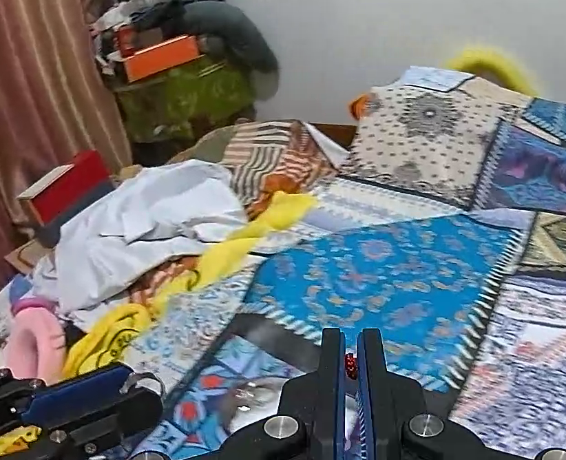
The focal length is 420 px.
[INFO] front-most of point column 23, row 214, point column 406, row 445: point column 406, row 445
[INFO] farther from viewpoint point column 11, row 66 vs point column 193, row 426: point column 11, row 66
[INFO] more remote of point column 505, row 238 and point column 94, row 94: point column 94, row 94
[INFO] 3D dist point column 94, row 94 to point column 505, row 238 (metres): 1.73
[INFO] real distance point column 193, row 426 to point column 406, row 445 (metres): 0.28
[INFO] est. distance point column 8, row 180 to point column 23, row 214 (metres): 0.15
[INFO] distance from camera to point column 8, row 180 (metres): 1.49
